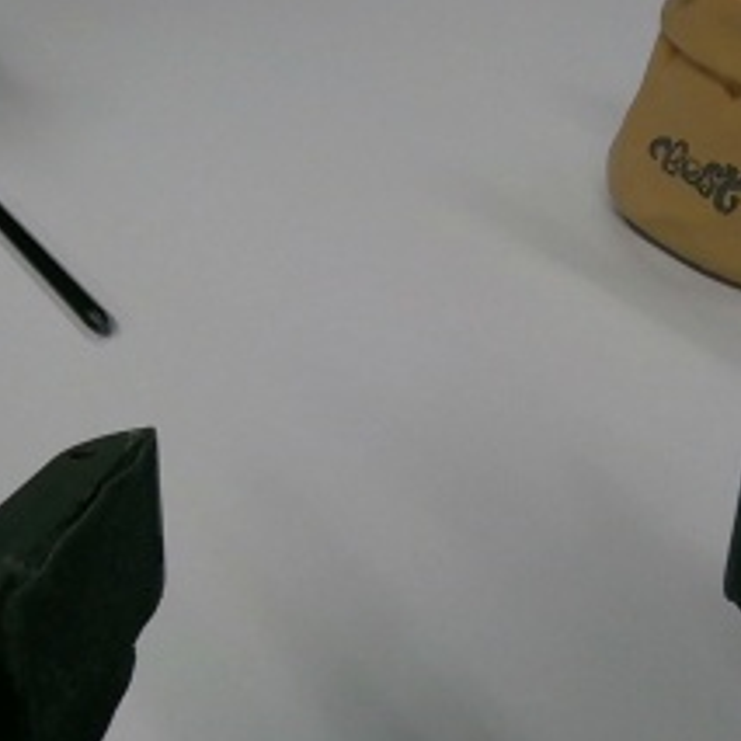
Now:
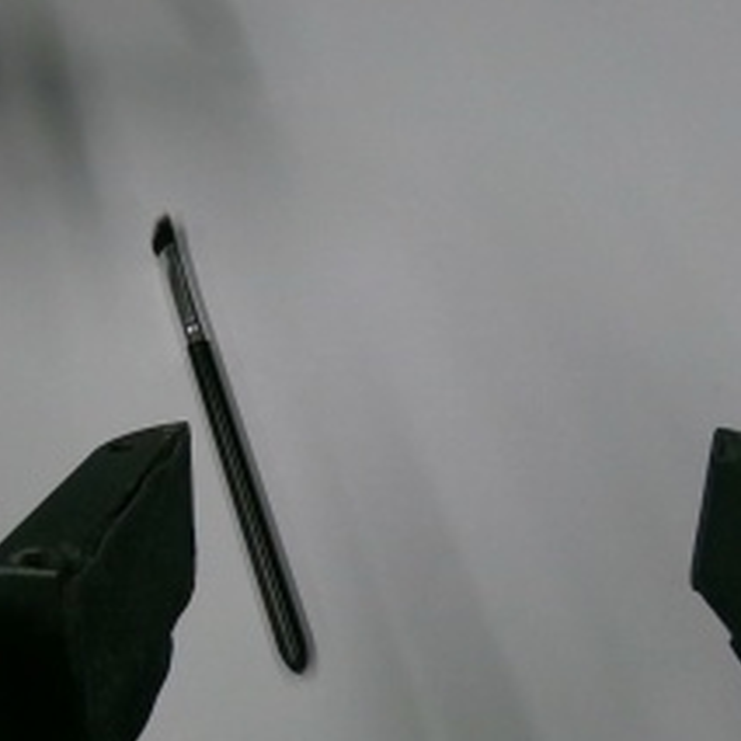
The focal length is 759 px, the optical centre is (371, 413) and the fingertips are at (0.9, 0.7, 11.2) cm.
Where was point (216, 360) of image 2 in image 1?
[6, 208]
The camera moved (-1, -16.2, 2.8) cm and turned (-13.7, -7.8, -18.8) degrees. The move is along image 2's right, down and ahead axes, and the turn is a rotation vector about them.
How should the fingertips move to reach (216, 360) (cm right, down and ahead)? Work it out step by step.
In image 1: (6, 208)
Lens distortion: small
Corrected for the turn = (6, 208) rotated by (13.7, 7.8, 18.8) degrees = (210, -87)
Shift in y = -87 - 360 = -447 px
Pixels from centre = -87 - 413 = -500 px
Depth = (focal length × move down - pixels from centre × move ahead) / shift = (759 × (-16.2) - (-500) × 2.8) / (-447) = (-12295.8 - (-1400)) / (-447) = -10895.8 / (-447) = 24.4 cm
Right of the camera = (x - centre x) × depth / focal length = (216 - 371) × 24.4 / 759 = -5.0 cm
Down from the camera = (y - centre y) × depth / focal length = (360 - 413) × 24.4 / 759 = -1.7 cm
Offset = (right, down, depth) - fingertips = (-5.0, -1.7, 24.4) - (0.9, 0.7, 11.2) = (-5.9, -2.4, 13.2) cm
Would closing now pinch that exact spot? no
